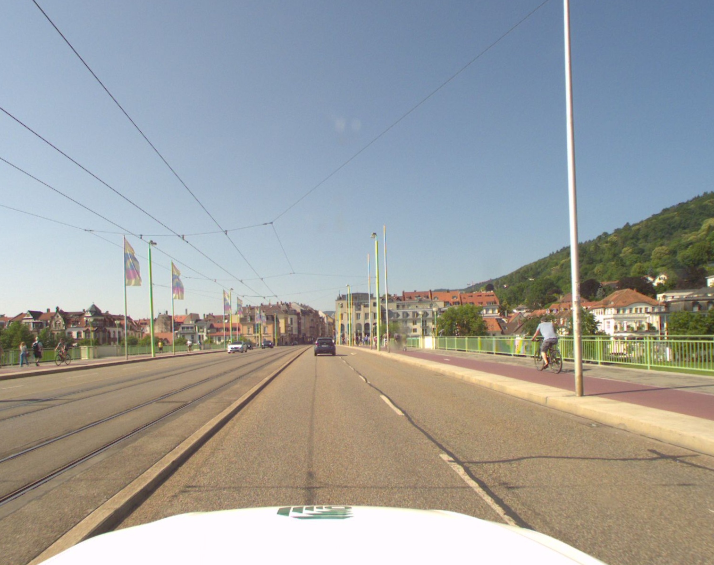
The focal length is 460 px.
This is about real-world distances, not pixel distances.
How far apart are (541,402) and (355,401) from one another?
4035 mm

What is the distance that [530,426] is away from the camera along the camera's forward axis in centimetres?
756

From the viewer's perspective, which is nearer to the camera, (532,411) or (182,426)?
(182,426)

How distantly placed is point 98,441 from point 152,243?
1552 inches

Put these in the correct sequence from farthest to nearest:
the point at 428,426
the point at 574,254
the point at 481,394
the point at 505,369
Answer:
the point at 505,369
the point at 481,394
the point at 574,254
the point at 428,426

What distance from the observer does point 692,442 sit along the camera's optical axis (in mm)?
6246

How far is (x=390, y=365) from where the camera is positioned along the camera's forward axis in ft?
75.6

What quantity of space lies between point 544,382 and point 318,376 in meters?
7.88

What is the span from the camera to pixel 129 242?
35.6m

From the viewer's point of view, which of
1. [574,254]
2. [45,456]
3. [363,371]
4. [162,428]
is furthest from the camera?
[363,371]

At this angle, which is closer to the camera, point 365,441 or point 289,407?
point 365,441

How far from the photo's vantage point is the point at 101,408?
8.69 metres

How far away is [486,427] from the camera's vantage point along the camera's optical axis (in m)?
7.48

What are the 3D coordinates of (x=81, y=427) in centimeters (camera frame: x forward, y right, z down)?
(695, -460, 236)

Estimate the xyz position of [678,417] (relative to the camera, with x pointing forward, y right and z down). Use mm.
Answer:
(7181, 4709, 2010)

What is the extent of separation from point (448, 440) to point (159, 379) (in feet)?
40.1

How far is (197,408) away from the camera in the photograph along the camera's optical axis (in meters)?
8.64

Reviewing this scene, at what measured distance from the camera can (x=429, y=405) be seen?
9.89m

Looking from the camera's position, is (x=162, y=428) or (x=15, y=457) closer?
(x=15, y=457)

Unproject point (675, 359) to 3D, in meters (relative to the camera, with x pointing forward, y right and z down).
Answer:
(14.00, 8.95, 2.25)

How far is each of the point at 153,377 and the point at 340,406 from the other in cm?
1048

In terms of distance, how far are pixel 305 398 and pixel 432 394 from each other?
10.5ft

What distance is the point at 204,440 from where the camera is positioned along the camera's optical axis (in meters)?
6.21
